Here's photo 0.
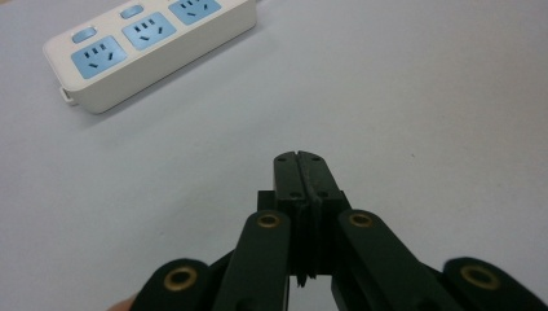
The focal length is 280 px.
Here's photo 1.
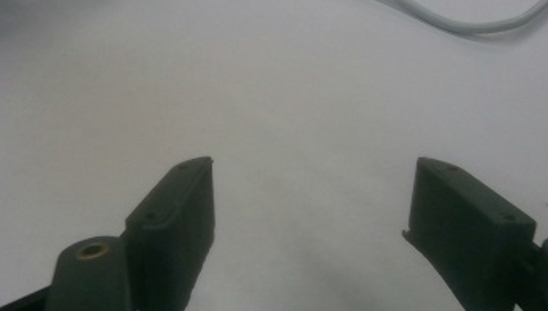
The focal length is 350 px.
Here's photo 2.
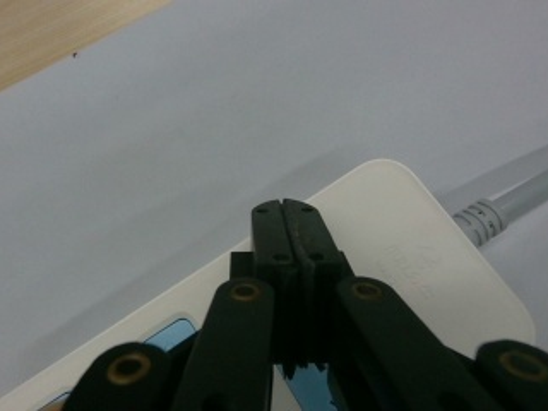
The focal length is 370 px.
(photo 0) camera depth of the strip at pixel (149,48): 209 millimetres
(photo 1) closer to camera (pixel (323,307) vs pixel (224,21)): Pixel (323,307)
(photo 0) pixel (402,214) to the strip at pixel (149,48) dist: 211 millimetres
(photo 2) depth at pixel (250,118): 162 millimetres
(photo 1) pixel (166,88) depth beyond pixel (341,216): 71 millimetres
